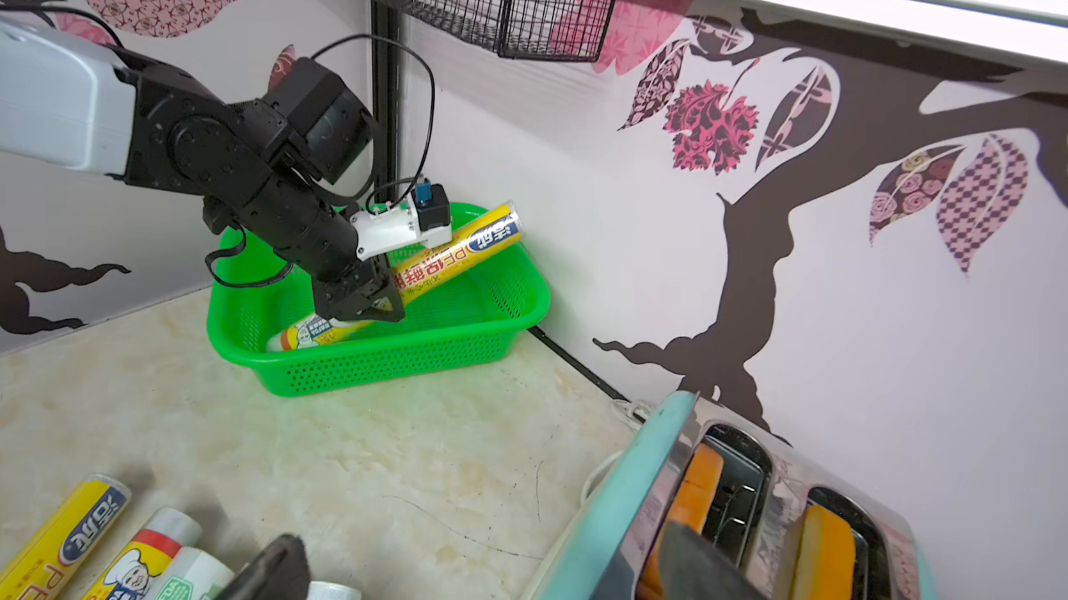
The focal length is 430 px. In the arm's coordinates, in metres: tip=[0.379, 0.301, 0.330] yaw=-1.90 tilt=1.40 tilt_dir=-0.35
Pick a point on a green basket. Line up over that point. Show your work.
Green basket: at (477, 340)
Where the gripper would land: below the image
Offset right in the image ≈ 0.025 m
Offset up in the image ≈ 0.337 m
Image right, in the arm's axes = (cos(yaw), sin(yaw)) = (cos(-1.90), sin(-1.90)) = (-0.323, -0.946)
Image up, in the arm's axes = (-sin(yaw), cos(yaw)) = (0.946, -0.323)
Move = offset right × image right + offset up × image up = 0.025 × (-0.323, -0.946) + 0.337 × (0.946, -0.323) = (0.311, -0.133) m
Target = tip + move = (0.379, 0.301) + (0.311, -0.133) = (0.690, 0.168) m
Distance to move = √(0.311² + (-0.133)²) = 0.338 m
Already lined up (within 0.02 m)? 0.338 ≥ 0.02, so no
